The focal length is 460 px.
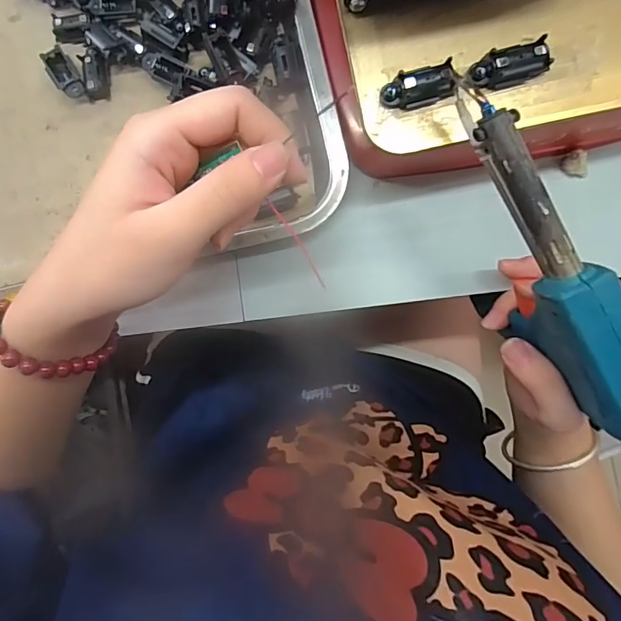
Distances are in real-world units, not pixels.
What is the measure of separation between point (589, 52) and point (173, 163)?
0.216 metres

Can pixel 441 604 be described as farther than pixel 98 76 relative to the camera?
No

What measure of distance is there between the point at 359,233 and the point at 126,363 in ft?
1.220

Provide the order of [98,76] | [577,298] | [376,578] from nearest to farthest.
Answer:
[376,578] < [577,298] < [98,76]

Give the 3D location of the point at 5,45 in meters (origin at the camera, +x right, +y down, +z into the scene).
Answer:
(-0.218, -0.189, 0.276)

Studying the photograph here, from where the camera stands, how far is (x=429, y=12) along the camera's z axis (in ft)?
0.752

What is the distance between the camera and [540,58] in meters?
0.222

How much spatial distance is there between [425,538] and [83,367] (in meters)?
0.170

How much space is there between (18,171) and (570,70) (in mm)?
336

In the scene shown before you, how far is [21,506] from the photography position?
248 millimetres

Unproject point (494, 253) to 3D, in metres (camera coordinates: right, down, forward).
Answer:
(0.108, -0.038, 0.294)

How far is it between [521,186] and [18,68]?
1.064 feet

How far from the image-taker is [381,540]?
0.687 feet

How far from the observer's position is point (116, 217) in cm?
15.9

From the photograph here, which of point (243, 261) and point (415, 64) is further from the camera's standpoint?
point (243, 261)

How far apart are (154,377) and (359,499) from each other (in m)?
0.362

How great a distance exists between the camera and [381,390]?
0.501 meters

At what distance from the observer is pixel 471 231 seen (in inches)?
11.55

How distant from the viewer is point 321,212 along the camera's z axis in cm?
27.9

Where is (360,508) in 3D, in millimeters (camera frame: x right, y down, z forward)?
(19, 83, 220)

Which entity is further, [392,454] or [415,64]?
[392,454]

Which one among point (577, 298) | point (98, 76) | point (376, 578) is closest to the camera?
point (376, 578)

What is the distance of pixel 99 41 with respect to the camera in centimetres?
26.2
